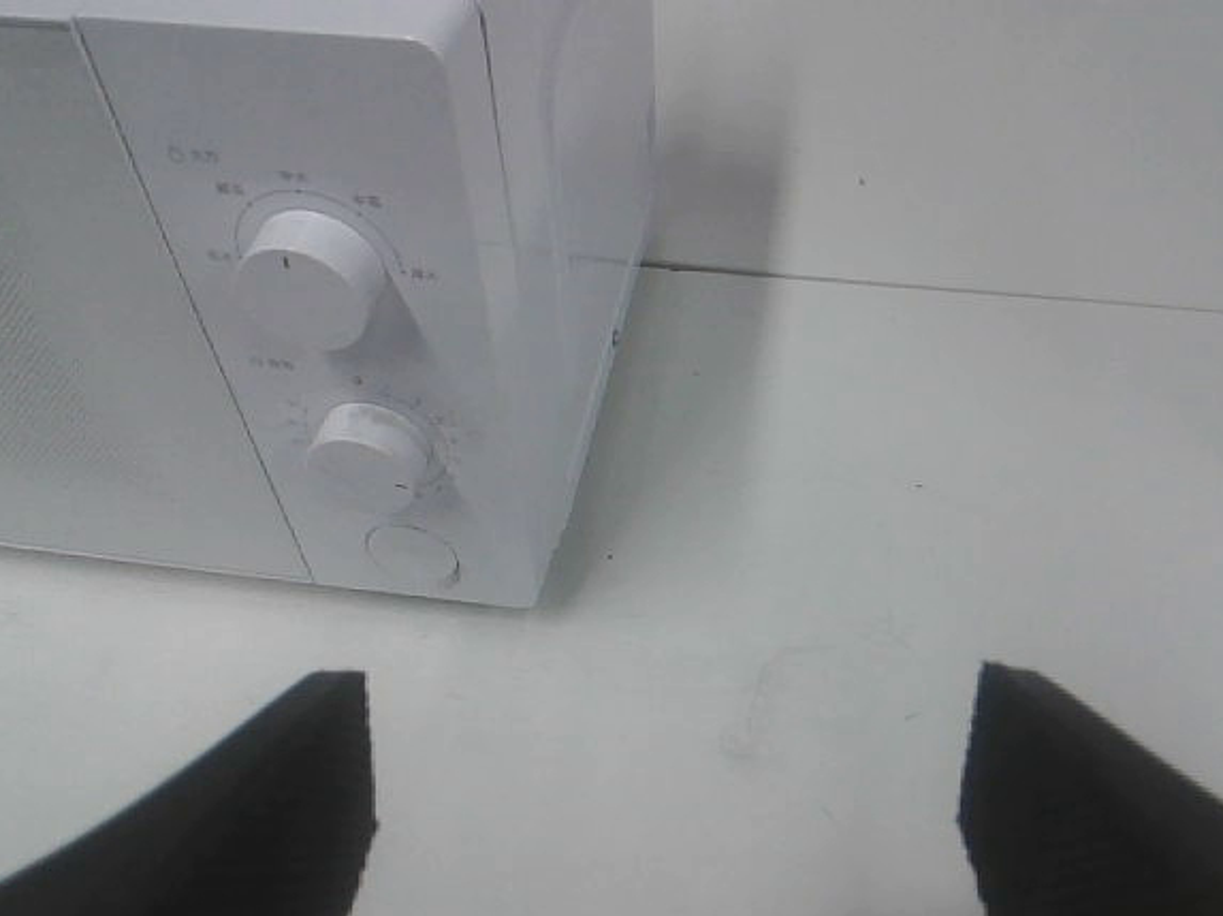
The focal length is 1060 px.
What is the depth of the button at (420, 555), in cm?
39.2
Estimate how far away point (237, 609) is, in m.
0.444
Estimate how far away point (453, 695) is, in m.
0.416
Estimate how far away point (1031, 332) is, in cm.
55.2
